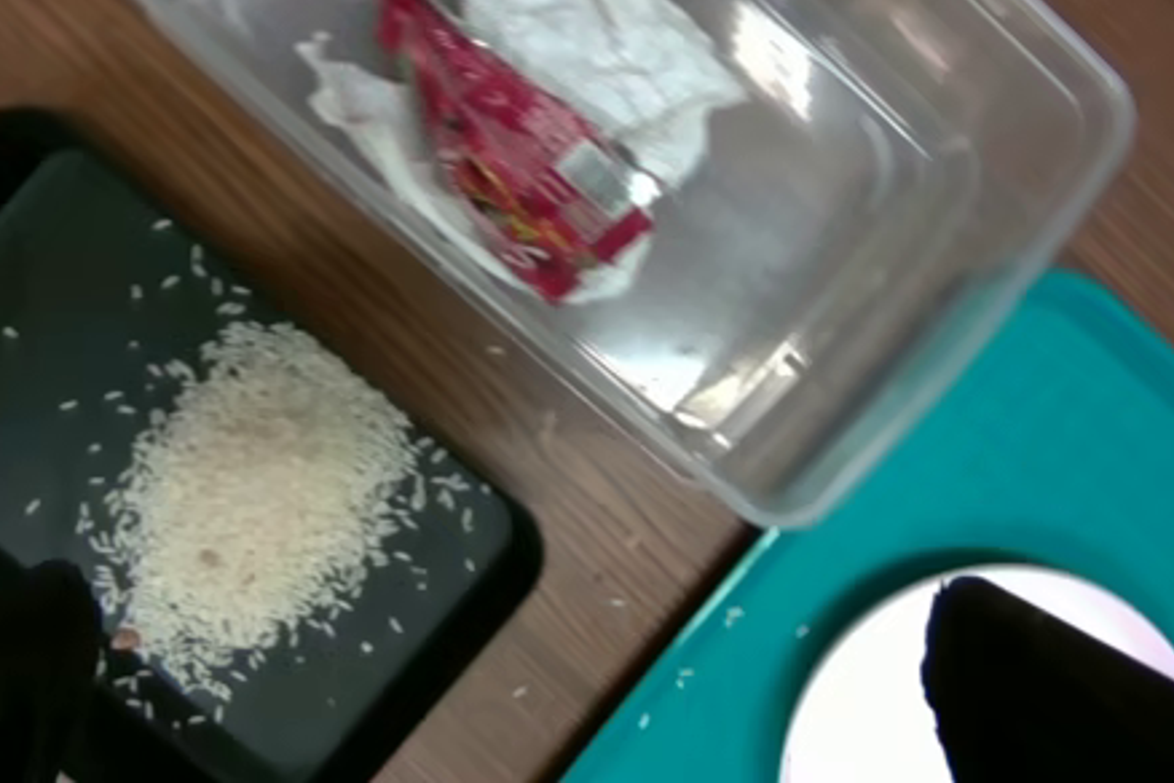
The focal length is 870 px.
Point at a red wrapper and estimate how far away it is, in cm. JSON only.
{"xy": [532, 167], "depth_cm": 32.7}
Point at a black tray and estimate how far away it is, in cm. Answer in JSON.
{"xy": [20, 245], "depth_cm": 35.2}
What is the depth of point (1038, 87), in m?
0.286
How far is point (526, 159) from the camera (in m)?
0.327
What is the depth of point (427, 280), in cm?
36.5
